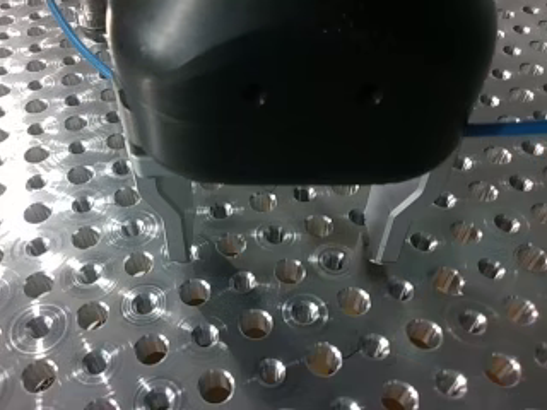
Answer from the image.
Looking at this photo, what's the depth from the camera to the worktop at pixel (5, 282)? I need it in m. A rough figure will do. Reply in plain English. About 0.15 m from the camera.
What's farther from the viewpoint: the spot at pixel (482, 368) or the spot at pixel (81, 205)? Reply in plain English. I'd go with the spot at pixel (81, 205).
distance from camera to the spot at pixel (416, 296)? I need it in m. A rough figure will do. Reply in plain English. Roughly 0.15 m.
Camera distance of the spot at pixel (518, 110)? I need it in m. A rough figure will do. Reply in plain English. The camera is 0.20 m from the spot at pixel (518, 110).
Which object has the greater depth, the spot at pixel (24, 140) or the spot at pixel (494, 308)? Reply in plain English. Probably the spot at pixel (24, 140).
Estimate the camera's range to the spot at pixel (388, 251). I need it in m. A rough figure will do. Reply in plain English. Maybe 0.15 m.
